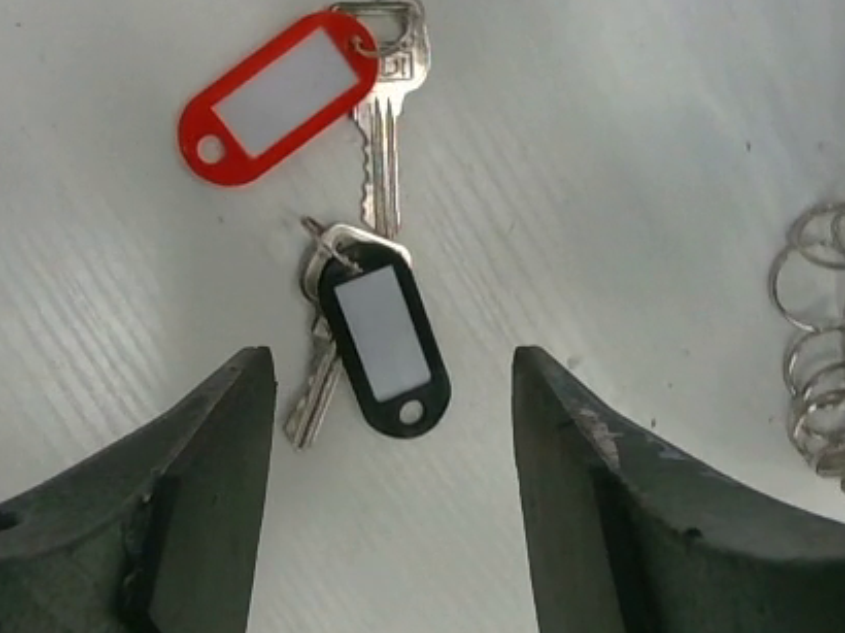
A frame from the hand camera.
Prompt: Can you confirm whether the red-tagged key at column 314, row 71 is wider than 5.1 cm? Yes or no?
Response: No

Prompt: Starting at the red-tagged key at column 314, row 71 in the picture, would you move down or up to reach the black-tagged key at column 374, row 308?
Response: Down

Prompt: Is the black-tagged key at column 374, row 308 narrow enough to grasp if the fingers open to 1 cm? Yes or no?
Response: No

